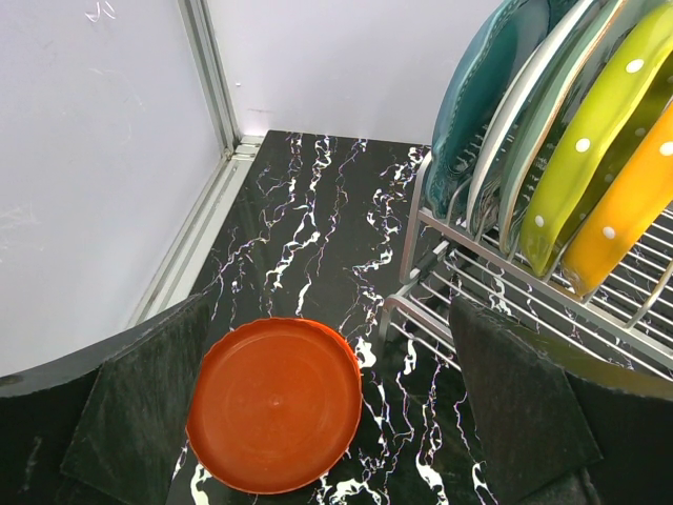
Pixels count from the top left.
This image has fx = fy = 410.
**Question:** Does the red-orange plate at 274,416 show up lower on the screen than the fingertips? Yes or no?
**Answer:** Yes

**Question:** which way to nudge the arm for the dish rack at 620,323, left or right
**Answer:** Right

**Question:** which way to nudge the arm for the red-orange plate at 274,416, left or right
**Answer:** Left

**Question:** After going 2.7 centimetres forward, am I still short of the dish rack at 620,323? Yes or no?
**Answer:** Yes

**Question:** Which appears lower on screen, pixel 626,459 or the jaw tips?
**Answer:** Pixel 626,459

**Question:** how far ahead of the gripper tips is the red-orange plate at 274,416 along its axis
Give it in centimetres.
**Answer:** About 6 centimetres

